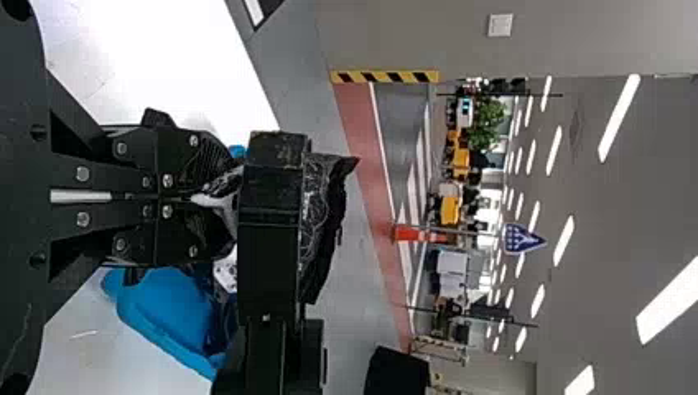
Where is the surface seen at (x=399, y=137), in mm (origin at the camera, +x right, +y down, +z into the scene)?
(679, -804, 4871)

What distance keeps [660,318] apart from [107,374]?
4.060 metres

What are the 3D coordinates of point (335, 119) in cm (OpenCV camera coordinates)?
(-11.6, -61.8, 286.2)

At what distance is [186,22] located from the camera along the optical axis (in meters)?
0.450

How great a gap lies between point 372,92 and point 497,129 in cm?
468.7

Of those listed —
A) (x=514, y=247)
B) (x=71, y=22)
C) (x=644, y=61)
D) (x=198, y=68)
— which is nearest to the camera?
(x=71, y=22)

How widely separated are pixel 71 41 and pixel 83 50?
0.011 m

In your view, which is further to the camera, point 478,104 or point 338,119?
point 478,104

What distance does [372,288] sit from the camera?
446.9 centimetres

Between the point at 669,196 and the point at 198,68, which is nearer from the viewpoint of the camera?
the point at 198,68

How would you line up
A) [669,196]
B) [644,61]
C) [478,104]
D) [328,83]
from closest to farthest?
1. [644,61]
2. [328,83]
3. [669,196]
4. [478,104]

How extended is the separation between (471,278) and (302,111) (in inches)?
264.81

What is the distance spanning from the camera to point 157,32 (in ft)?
1.349

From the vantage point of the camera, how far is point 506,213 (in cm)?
735.7

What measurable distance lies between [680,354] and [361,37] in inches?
135.64

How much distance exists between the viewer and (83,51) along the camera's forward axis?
33.7 centimetres

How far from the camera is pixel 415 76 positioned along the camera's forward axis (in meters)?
2.486

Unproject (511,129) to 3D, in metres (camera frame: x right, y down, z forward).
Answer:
(3.268, -1.358, 7.175)

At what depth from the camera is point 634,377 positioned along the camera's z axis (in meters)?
3.309

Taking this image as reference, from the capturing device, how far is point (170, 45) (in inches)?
16.96

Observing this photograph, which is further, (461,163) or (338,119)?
(461,163)

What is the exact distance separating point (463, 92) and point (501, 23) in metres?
5.530

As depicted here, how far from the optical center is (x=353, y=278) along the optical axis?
374.5 cm
